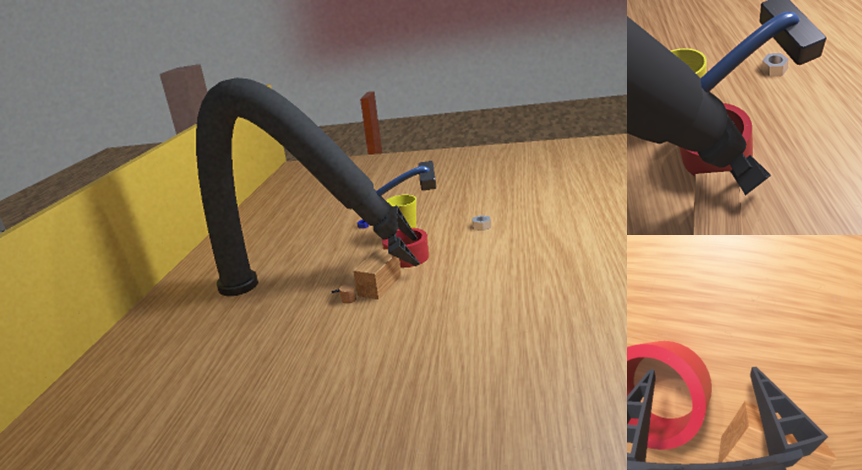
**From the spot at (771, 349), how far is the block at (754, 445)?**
3.6 inches.

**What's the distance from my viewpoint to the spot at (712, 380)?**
7.6 inches.

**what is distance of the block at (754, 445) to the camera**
5.6 inches.

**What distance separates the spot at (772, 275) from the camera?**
7.3 inches.

